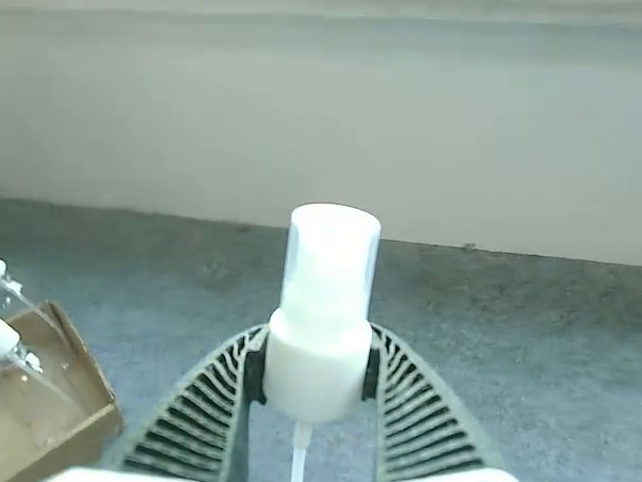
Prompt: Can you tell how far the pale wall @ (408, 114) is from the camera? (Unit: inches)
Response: Approx. 18 inches.

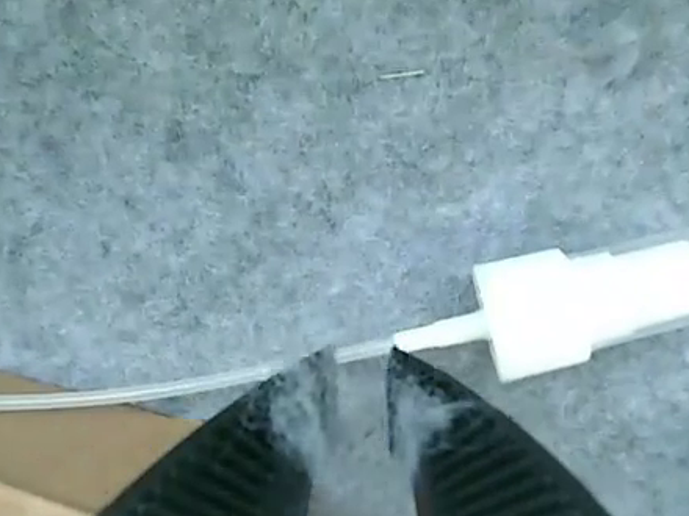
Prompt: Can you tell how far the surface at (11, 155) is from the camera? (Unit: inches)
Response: Approx. 6 inches.

